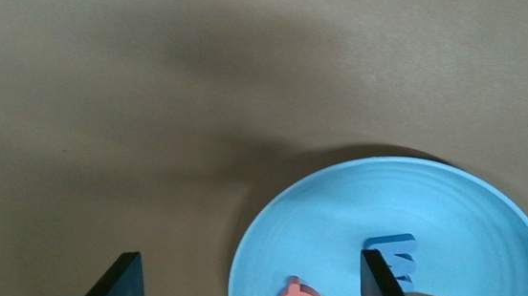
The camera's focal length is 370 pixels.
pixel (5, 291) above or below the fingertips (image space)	below
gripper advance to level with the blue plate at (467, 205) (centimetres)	6.0
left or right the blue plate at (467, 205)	right
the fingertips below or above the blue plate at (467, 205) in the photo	below
